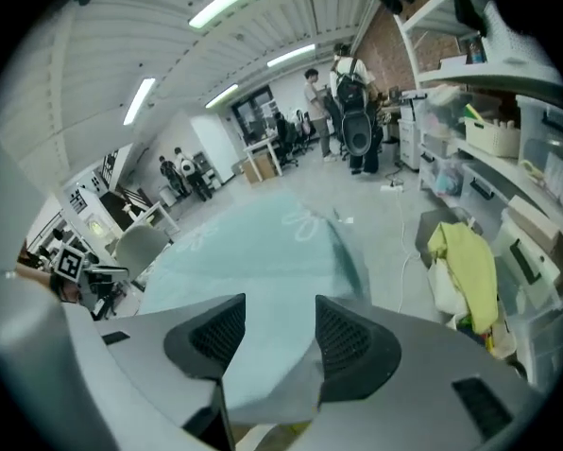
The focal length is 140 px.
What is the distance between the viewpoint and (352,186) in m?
1.557

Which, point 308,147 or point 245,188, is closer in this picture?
point 245,188

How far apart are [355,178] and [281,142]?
1.709 metres

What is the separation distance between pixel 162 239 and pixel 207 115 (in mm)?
4946

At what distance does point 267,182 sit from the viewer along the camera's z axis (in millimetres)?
2806

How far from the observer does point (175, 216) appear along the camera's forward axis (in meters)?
3.579

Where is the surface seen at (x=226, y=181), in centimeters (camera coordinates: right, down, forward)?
(-183.9, -148.5, 447.6)

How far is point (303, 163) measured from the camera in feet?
9.686

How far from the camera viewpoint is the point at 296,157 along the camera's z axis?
142.27 inches

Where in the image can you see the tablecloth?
(253, 262)

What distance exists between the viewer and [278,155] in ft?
9.411

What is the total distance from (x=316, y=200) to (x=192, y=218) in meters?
2.787

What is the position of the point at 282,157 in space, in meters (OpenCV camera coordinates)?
(0.032, -1.493, 2.961)

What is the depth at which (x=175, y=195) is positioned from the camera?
15.476 ft

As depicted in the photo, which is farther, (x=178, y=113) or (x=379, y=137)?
(x=178, y=113)

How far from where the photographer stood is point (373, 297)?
25.74 inches

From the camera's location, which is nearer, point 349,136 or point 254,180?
point 349,136

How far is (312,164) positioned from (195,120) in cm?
377.8
